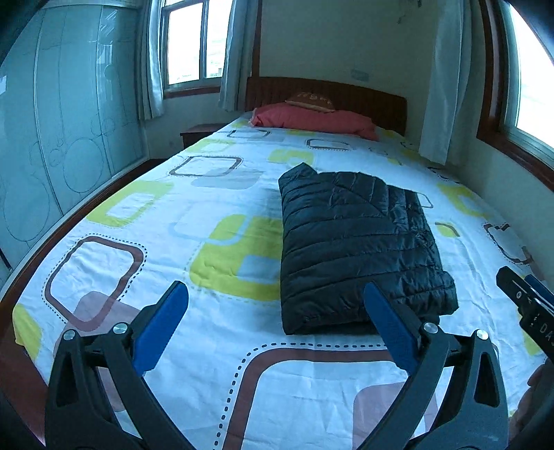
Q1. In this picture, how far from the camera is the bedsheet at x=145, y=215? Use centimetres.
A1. Along the camera's viewing axis, the bedsheet at x=145, y=215 is 46.5 centimetres out.

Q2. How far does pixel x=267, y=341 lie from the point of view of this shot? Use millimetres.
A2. Measured from the camera, pixel x=267, y=341 is 252 millimetres away.

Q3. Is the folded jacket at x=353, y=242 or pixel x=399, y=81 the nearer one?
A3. Looking at the folded jacket at x=353, y=242 and pixel x=399, y=81, what sits nearer the lens is the folded jacket at x=353, y=242.

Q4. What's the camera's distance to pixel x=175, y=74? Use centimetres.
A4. From the viewpoint of this photo, pixel x=175, y=74 is 170.7 centimetres away.

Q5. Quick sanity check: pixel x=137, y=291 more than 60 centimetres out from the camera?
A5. No.

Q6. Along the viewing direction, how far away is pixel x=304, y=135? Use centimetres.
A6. The estimated depth of pixel x=304, y=135 from the camera is 117.3 centimetres.

